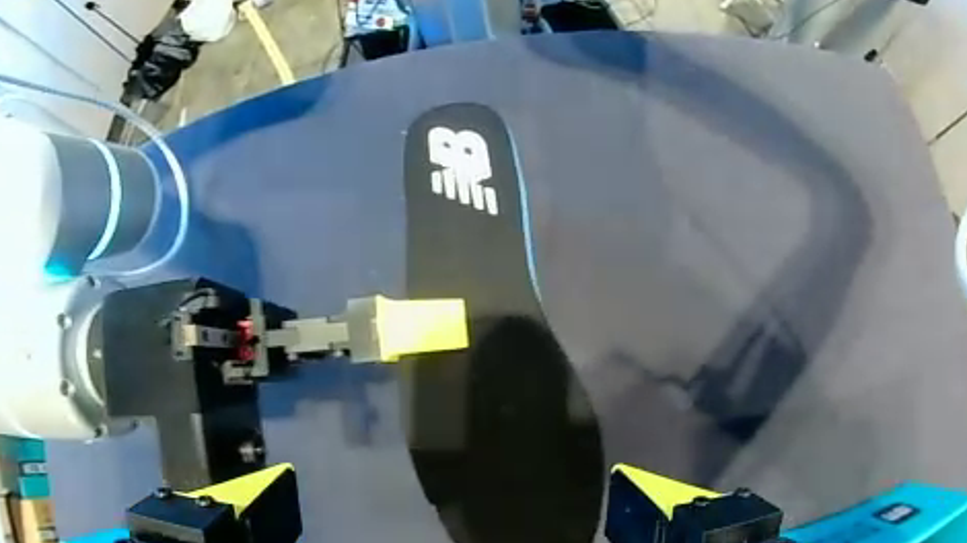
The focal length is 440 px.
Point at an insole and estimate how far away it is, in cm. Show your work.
Pixel: (496, 412)
Edge pixels: (403, 372), (547, 328)
Span in the image = √((547 − 403)² + (372 − 328)²) = 151 px
Real span ≈ 6.7 cm
Depth = focal length × real span ÷ span in the image = 440 × 6.7 ÷ 151 = 19.5 cm
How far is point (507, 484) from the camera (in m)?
0.187
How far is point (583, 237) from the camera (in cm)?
43.2
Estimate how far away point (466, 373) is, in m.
0.192
